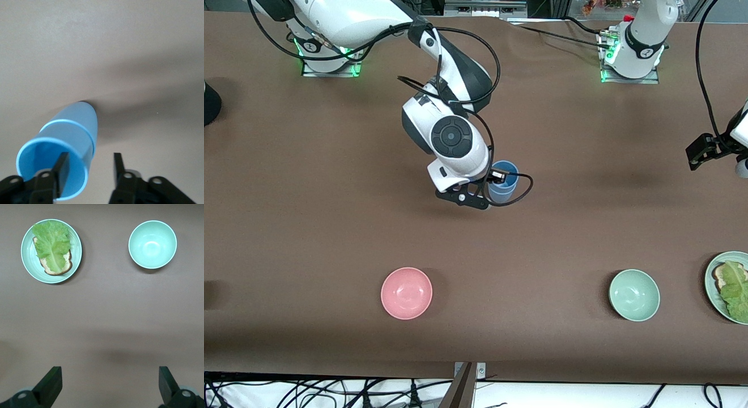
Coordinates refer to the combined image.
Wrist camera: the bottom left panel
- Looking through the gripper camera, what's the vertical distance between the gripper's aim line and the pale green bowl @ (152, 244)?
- 22.5 centimeters up
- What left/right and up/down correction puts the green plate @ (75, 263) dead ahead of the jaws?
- 13.7 centimeters left / 17.1 centimeters up
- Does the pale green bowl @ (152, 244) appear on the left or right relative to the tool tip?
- right
